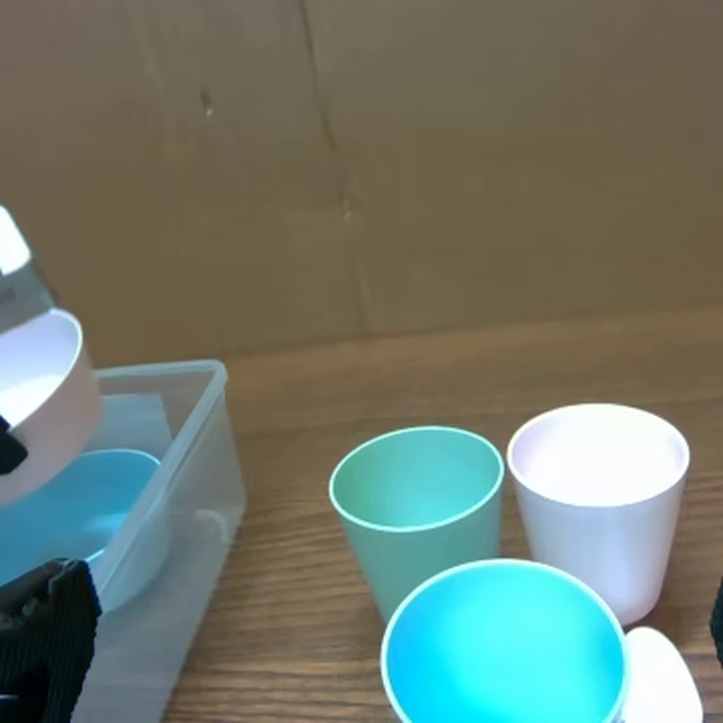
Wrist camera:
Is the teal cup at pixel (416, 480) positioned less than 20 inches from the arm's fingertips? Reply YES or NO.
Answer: YES
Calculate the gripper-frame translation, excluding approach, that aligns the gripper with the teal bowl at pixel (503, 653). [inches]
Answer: 1.6 inches right, 5.1 inches down
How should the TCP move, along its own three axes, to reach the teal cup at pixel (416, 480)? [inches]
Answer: 0.4 inches right, 4.8 inches down, 8.0 inches forward
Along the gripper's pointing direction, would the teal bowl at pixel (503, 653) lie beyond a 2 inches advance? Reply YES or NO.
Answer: YES
